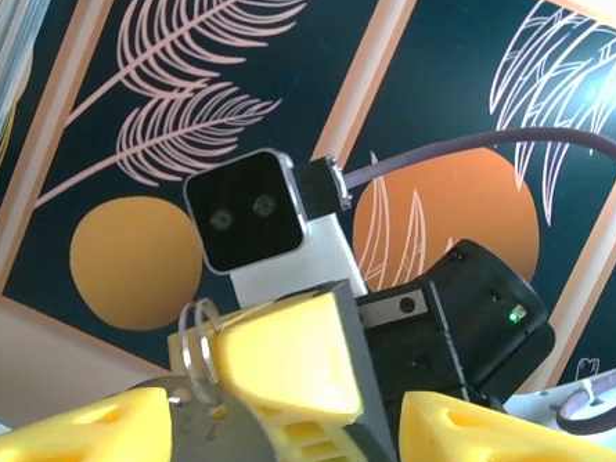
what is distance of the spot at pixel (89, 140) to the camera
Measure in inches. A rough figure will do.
27 in.
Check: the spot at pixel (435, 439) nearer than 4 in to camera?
Yes.
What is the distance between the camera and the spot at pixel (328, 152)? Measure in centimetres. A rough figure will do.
68 cm.
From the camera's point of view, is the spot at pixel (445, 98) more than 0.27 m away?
Yes.
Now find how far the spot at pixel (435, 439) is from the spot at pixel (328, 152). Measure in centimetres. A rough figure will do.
62 cm.
